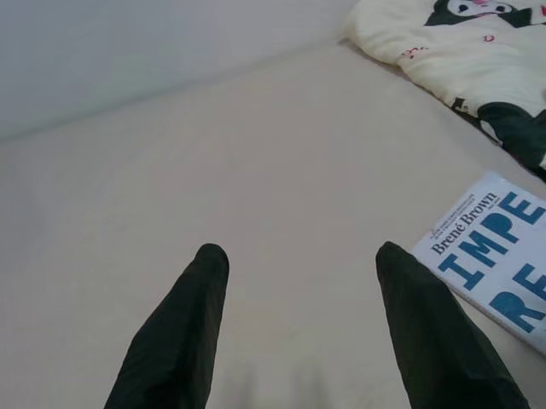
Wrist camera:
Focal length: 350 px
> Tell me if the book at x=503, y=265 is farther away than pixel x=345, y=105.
no
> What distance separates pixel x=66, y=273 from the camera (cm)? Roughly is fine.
48
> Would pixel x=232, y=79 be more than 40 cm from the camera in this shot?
yes
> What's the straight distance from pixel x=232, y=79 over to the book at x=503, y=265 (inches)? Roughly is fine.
26
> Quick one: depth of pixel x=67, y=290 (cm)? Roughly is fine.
46
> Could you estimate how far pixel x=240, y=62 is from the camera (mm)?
828
